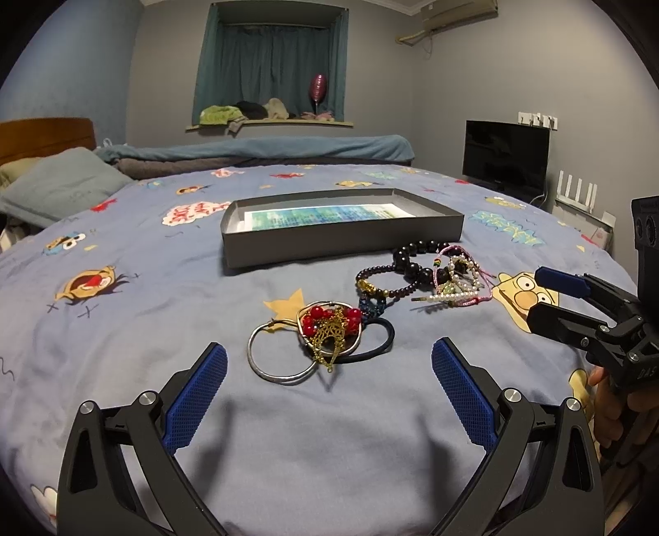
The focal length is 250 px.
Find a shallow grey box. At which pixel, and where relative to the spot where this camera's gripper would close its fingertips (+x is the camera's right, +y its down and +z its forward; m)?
[342, 239], offset (0.013, -0.068, 0.125)

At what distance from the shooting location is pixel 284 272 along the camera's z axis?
0.769 ft

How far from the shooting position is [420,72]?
1.93 m

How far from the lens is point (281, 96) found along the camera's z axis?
7.899 ft

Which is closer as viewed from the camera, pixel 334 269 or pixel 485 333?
pixel 485 333

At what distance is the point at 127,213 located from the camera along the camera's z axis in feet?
1.42

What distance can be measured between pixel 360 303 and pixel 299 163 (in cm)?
118.5

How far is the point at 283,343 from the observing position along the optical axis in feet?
0.54

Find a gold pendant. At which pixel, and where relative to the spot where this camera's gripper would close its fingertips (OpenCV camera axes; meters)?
(330, 326), offset (0.000, 0.000, 0.031)

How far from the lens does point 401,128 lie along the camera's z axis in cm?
238.8

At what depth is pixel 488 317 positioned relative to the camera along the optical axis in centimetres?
18.0

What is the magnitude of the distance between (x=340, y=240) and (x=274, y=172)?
0.79 metres

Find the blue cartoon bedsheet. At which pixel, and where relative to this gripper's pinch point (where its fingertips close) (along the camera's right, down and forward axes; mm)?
[144,330], offset (-139, 8, 19)

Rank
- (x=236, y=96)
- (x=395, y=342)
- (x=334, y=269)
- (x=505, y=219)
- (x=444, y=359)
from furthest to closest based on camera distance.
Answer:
1. (x=236, y=96)
2. (x=505, y=219)
3. (x=334, y=269)
4. (x=395, y=342)
5. (x=444, y=359)

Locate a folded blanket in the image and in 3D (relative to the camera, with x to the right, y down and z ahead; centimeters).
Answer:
[268, 149], at (-31.2, -62.5, 115.1)

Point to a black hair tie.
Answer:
(379,342)

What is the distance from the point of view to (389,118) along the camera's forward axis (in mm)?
2306

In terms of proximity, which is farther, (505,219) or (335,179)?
(335,179)

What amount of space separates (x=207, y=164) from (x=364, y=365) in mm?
1237

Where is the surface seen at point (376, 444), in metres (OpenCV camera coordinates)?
(0.023, 0.086, 0.105)

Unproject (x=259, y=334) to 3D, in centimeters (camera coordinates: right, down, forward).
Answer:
(-4.9, 4.3, 16.9)

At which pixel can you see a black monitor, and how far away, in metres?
(505, 157), 1.230 metres

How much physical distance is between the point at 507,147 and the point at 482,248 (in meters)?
1.51
